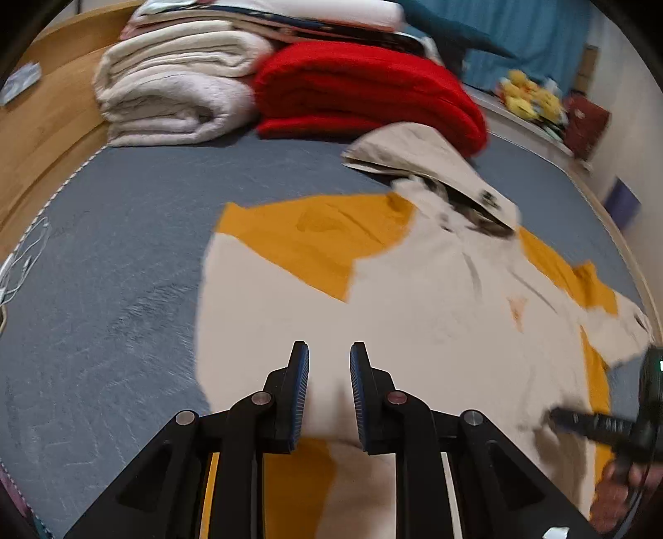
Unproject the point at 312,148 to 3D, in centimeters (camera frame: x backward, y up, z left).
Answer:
(-52.0, 30.2, 4.0)

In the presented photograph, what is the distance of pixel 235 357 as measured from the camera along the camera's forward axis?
231 mm

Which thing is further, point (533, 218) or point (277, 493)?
point (533, 218)

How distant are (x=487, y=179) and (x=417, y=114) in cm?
26.3

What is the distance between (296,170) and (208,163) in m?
0.199

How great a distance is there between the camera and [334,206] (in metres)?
0.364

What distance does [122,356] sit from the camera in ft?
0.726

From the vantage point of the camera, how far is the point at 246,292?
266 millimetres

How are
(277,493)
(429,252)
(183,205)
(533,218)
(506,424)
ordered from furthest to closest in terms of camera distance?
(533,218) → (183,205) → (429,252) → (506,424) → (277,493)

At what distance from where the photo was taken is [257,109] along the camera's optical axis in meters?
0.490

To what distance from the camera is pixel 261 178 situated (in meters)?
0.435

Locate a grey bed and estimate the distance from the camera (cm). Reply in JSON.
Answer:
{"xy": [115, 257], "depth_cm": 30.1}

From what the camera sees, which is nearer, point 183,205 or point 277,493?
point 277,493

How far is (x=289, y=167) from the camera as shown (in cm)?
46.4

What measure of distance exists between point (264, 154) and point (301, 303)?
39.6 cm

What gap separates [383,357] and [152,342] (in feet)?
0.858

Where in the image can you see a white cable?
(27, 263)

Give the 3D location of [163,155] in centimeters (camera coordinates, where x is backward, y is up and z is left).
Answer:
(-48.7, 32.2, 42.4)

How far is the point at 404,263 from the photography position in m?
0.301

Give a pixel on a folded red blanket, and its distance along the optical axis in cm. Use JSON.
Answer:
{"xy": [365, 91], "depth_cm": 41.5}
